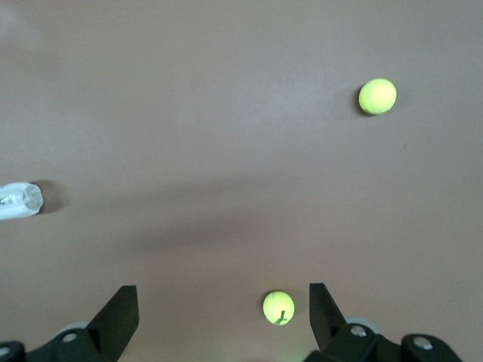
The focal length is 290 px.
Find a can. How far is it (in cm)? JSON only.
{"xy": [19, 199], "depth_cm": 59.0}
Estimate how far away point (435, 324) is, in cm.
67.7
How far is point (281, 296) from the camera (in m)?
0.640
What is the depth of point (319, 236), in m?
0.649
